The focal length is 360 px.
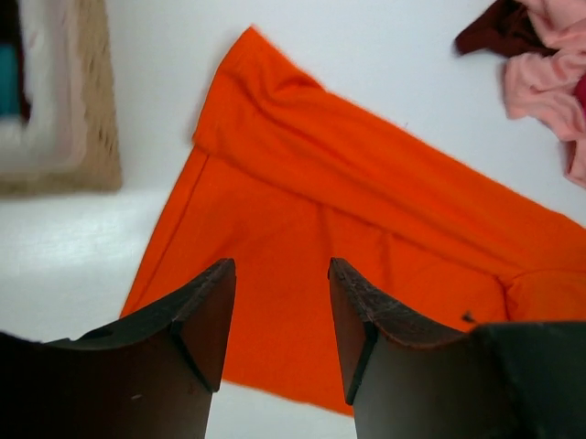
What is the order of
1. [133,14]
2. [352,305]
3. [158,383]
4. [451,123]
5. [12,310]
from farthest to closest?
[451,123] → [133,14] → [12,310] → [352,305] → [158,383]

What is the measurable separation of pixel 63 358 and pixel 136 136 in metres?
0.298

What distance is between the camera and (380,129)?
0.373 m

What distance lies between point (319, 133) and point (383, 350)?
30.7 centimetres

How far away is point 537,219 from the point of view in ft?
1.477

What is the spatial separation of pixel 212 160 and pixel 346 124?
0.449 ft

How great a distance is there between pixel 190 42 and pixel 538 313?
1.627 feet

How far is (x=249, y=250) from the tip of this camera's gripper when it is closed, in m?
0.187

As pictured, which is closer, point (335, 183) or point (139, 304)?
point (139, 304)

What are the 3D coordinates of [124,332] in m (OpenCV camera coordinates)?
(-0.035, 0.022, 0.072)

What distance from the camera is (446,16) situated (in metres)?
0.415

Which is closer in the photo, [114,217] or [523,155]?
[114,217]

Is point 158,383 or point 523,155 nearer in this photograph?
point 158,383

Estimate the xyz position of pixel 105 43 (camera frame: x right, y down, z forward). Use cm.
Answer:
(-15.3, -14.6, 28.6)

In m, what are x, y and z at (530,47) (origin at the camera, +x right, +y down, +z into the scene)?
(0.290, -0.219, 0.437)

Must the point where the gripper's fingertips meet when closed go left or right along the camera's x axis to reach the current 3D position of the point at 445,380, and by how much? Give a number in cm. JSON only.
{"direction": "right", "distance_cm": 2.4}

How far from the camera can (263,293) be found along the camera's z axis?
1.105 ft

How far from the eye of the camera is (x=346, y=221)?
364 millimetres

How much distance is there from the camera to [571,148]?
19.01 inches

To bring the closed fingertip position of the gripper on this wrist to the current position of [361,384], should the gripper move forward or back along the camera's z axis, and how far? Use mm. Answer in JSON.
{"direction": "back", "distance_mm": 68}

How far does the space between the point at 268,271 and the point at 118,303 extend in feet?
0.432

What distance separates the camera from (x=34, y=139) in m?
0.133

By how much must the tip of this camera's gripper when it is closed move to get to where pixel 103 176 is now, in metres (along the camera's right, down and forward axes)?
(-0.127, -0.050, 0.098)

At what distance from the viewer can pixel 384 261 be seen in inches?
14.98

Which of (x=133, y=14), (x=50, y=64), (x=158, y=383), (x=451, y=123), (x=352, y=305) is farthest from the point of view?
(x=451, y=123)

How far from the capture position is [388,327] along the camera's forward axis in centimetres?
7.5

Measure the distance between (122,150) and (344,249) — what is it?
224 mm
